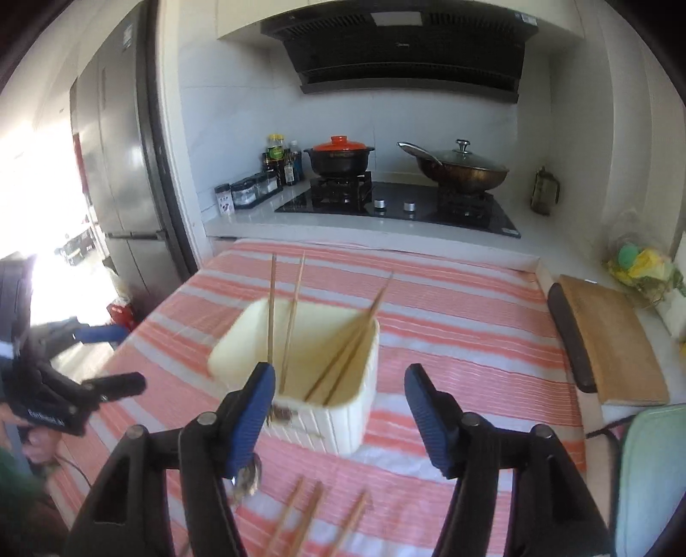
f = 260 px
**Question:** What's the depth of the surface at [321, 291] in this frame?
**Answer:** 54.1 cm

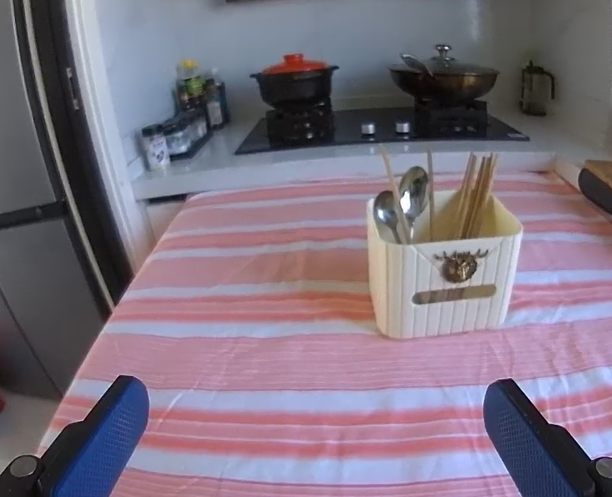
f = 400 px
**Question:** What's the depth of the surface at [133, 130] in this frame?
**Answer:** 92.5 cm

